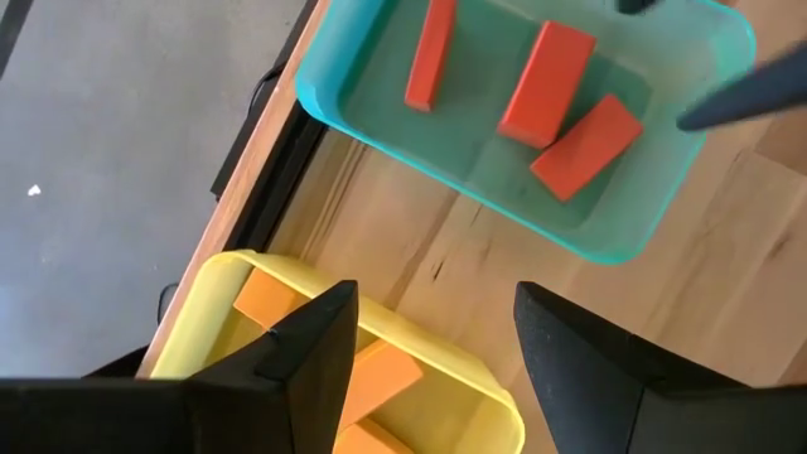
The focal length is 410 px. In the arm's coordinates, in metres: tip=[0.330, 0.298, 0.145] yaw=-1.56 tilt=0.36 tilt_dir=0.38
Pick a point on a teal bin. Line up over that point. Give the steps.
Teal bin: at (671, 51)
Going straight down, the gripper lands at: (456, 257)
Offset right in the image ≈ 0.121 m
Offset up in the image ≈ 0.118 m
Image right, in the arm's axes = (cos(yaw), sin(yaw)) = (cos(-1.56), sin(-1.56)) = (0.011, -1.000)
Image up, in the arm's axes = (-sin(yaw), cos(yaw)) = (1.000, 0.011)
Move = offset right × image right + offset up × image up = 0.121 × (0.011, -1.000) + 0.118 × (1.000, 0.011) = (0.119, -0.120) m
Target = tip + move = (0.330, 0.298) + (0.119, -0.120) = (0.449, 0.178) m
Length of the move = √(0.119² + (-0.120)²) = 0.169 m
Lined up to begin with (within 0.02 m)? 0.169 ≥ 0.02, so no
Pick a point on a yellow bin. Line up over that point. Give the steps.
Yellow bin: at (452, 415)
Going straight down, the gripper lands at: (456, 257)
Offset right in the image ≈ -0.003 m
Offset up in the image ≈ -0.103 m
Image right, in the arm's axes = (cos(yaw), sin(yaw)) = (cos(-1.56), sin(-1.56)) = (0.011, -1.000)
Image up, in the arm's axes = (-sin(yaw), cos(yaw)) = (1.000, 0.011)
Move = offset right × image right + offset up × image up = -0.003 × (0.011, -1.000) + (-0.103) × (1.000, 0.011) = (-0.103, 0.002) m
Target = tip + move = (0.330, 0.298) + (-0.103, 0.002) = (0.227, 0.300) m
Length of the move = √((-0.103)² + 0.002²) = 0.103 m
Lined up to begin with (within 0.02 m)? 0.103 ≥ 0.02, so no
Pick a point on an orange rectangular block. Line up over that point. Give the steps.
Orange rectangular block: at (438, 24)
Going straight down, the gripper lands at: (456, 257)
Offset right in the image ≈ -0.008 m
Offset up in the image ≈ 0.132 m
Image right, in the arm's axes = (cos(yaw), sin(yaw)) = (cos(-1.56), sin(-1.56)) = (0.011, -1.000)
Image up, in the arm's axes = (-sin(yaw), cos(yaw)) = (1.000, 0.011)
Move = offset right × image right + offset up × image up = -0.008 × (0.011, -1.000) + 0.132 × (1.000, 0.011) = (0.132, 0.009) m
Target = tip + move = (0.330, 0.298) + (0.132, 0.009) = (0.462, 0.307) m
Length of the move = √(0.132² + 0.009²) = 0.132 m
Lined up to begin with (within 0.02 m)? 0.132 ≥ 0.02, so no
